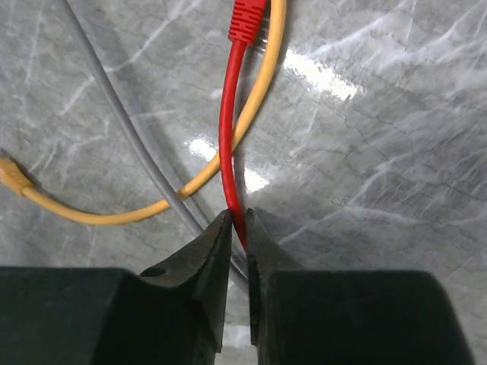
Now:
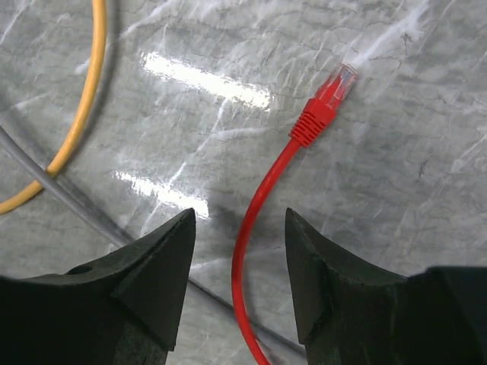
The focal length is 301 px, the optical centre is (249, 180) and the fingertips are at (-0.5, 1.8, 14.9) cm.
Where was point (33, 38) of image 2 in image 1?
[176, 50]
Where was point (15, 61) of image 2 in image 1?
[153, 70]
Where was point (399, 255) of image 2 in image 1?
out of view
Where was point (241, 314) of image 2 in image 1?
out of view
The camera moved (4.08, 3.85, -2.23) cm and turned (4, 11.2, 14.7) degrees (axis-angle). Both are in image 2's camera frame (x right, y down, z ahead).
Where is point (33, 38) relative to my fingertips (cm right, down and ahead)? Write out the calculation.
Match in image 1: (176, 50)
Lens distortion: small
Without the rotation = (176, 50) rotated by (-4, -11.2, -14.7) degrees = (83, 96)
Parallax in y = 96 − 38 = 58 px
Pixels from centre = 96 − 180 = -84 px
Depth = (focal length × move down − pixels from centre × move ahead) / parallax = (301 × 3.85 − (-84) × (-2.23)) / 58 = (1158.85 − 187.32) / 58 = 971.53 / 58 = 16.8 cm
Right of the camera ≈ -12.2 cm
Down from the camera ≈ -8.1 cm
From the fingertips = (right, down, depth) − fingertips = (-12.2, -8.1, 16.8) − (-0.5, 1.8, 14.9) = (-11.7, -9.9, 1.9) cm
Is that point where the fingertips would close? no
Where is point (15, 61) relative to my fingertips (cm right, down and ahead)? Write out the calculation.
Match in image 1: (153, 70)
Lens distortion: small
Without the rotation = (153, 70) rotated by (-4, -11.2, -14.7) degrees = (61, 121)
Parallax in y = 121 − 61 = 60 px
Pixels from centre = 121 − 180 = -59 px
Depth = (focal length × move down − pixels from centre × move ahead) / parallax = (301 × 3.85 − (-59) × (-2.23)) / 60 = (1158.85 − 131.57) / 60 = 1027.28 / 60 = 17.1 cm
Right of the camera ≈ -13.5 cm
Down from the camera ≈ -6.9 cm
From the fingertips = (right, down, depth) − fingertips = (-13.5, -6.9, 17.1) − (-0.5, 1.8, 14.9) = (-13.0, -8.7, 2.2) cm
Is that point where the fingertips would close? no
